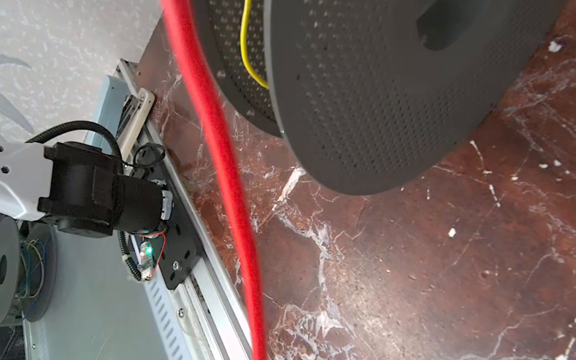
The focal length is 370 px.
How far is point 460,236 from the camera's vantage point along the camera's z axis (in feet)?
0.792

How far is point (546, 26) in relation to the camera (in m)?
0.228

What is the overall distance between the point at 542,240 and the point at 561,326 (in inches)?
1.68

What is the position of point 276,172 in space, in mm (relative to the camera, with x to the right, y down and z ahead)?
(-13, -5, 354)

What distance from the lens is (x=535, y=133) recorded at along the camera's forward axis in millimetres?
230

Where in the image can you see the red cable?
(215, 110)

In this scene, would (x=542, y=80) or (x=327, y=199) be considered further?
(x=327, y=199)

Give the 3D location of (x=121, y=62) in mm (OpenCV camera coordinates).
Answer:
(-298, -193, 642)

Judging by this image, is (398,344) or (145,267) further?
(145,267)

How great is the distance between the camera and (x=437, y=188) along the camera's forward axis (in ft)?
0.843

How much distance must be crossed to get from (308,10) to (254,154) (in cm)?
25.8

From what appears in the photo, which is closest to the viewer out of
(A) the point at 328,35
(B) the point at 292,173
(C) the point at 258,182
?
(A) the point at 328,35

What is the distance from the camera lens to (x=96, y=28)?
598 millimetres

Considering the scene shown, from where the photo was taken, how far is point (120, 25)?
614mm

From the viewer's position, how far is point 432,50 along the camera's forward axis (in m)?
0.171

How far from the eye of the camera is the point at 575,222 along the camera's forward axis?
209 mm

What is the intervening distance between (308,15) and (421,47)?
0.061 m

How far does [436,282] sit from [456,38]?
0.141m
